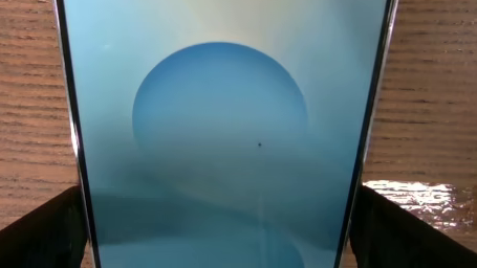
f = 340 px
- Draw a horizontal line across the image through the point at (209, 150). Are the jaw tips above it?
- no
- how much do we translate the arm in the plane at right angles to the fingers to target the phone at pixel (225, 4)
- 0.002m to the right / 0.055m up
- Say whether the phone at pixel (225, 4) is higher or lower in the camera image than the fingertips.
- higher
